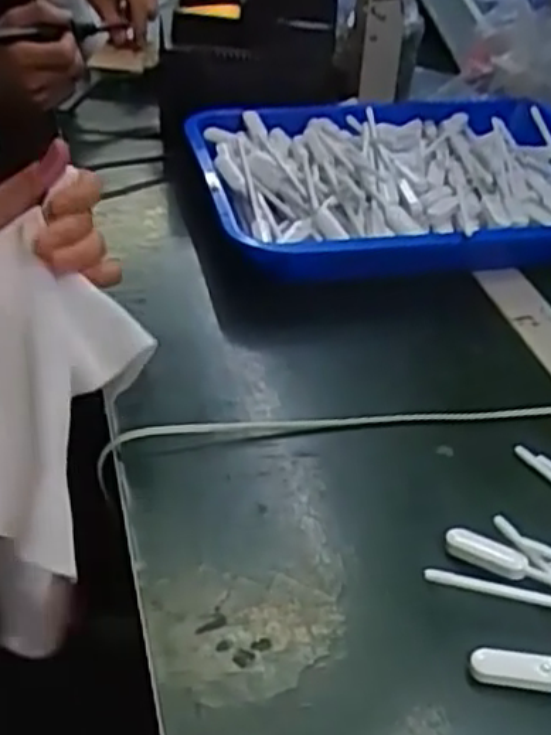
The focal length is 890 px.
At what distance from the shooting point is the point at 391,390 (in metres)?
0.573

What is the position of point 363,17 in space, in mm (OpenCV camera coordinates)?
(90, -356, 931)

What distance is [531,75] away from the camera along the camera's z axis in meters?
0.933

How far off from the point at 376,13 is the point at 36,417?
2.048 ft

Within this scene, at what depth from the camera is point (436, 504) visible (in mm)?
498

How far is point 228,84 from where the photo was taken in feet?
2.917

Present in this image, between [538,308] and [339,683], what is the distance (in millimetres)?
378

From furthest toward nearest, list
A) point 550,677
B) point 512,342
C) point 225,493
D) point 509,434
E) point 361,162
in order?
point 361,162
point 512,342
point 509,434
point 225,493
point 550,677

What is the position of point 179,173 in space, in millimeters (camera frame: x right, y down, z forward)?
(-88, -177, 832)

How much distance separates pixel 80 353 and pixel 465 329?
0.288m

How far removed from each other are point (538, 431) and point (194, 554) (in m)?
0.236

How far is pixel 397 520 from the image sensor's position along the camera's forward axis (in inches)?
19.13

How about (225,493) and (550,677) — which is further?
(225,493)

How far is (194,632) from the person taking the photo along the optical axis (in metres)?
0.417

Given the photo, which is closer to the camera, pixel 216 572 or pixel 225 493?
pixel 216 572

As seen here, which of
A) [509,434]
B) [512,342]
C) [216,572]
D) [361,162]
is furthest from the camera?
[361,162]

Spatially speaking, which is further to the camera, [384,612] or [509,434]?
[509,434]

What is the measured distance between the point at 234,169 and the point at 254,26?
191 mm

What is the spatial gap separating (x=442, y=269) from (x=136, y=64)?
519 millimetres

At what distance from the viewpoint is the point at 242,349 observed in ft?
2.058

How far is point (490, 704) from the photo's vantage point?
15.66 inches

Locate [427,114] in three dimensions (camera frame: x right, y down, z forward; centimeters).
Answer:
(14.8, -24.7, 88.6)

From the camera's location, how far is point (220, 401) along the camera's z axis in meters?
0.563
